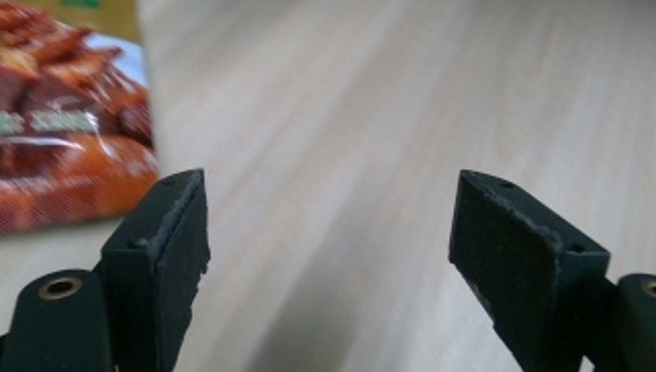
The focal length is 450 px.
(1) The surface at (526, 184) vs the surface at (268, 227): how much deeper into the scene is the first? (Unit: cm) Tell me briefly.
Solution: Close to 3.1 cm.
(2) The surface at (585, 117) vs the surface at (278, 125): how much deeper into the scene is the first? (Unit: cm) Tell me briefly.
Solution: Close to 3.6 cm.
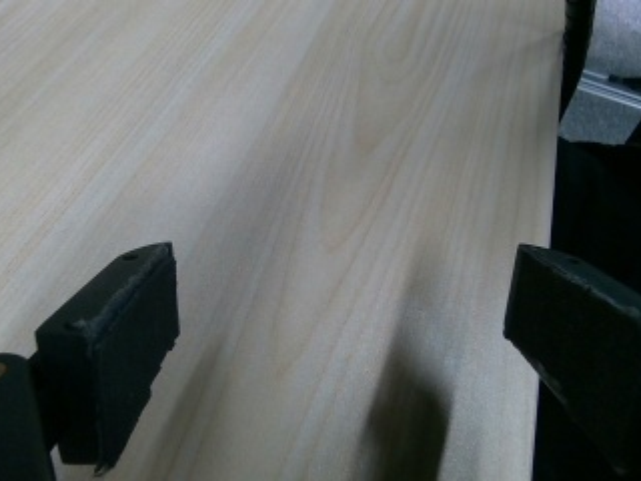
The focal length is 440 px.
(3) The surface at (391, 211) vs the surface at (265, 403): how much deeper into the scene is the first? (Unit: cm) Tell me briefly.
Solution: Close to 3.5 cm.
